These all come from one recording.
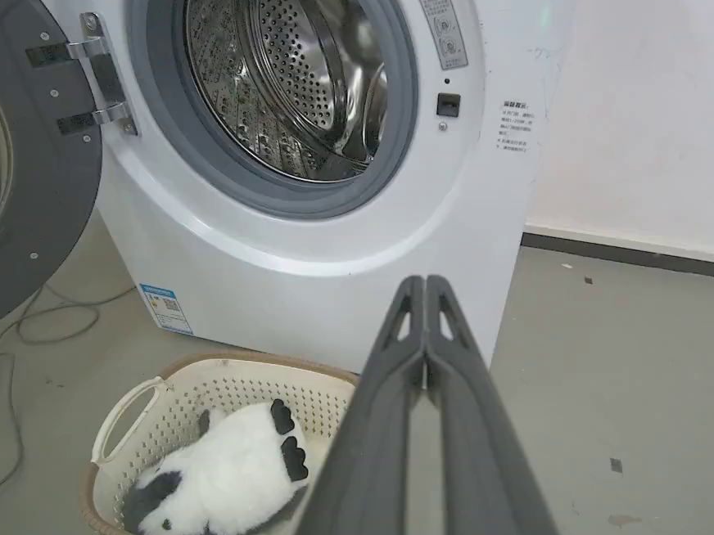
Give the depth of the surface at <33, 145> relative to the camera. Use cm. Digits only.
47.9
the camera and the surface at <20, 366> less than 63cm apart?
No.
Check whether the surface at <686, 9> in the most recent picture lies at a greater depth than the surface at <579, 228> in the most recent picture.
No.
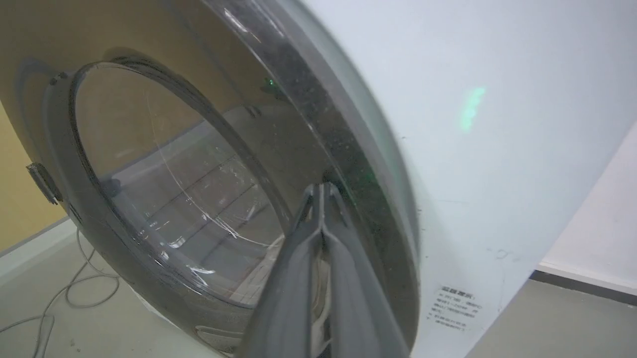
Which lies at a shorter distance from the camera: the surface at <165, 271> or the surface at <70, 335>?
surface at <165, 271>
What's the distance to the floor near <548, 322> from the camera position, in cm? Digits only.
60.1
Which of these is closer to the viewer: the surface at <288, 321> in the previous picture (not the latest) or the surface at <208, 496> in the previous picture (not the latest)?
surface at <208, 496> in the previous picture (not the latest)
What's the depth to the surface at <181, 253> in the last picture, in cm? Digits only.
36.5
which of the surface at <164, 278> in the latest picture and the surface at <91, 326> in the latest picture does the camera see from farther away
surface at <91, 326> in the latest picture
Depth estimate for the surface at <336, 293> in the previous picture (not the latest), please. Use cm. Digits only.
59.0
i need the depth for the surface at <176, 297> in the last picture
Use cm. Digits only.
35.9
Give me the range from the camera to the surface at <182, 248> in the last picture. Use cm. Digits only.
36.6
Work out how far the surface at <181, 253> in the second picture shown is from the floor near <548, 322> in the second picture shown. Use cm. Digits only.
88.5
